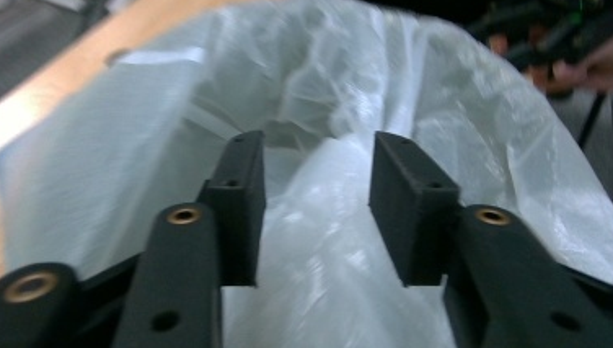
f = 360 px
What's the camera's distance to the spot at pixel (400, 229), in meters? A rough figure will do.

About 0.09 m from the camera.

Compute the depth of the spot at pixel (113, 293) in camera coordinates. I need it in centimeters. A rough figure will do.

Roughly 6 cm.

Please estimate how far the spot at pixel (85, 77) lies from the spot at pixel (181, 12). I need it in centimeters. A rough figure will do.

They're about 17 cm apart.

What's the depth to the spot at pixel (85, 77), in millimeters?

About 440 mm.

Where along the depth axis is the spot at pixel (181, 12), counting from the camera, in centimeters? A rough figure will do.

That's 52 cm.

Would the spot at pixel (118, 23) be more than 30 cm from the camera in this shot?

Yep.

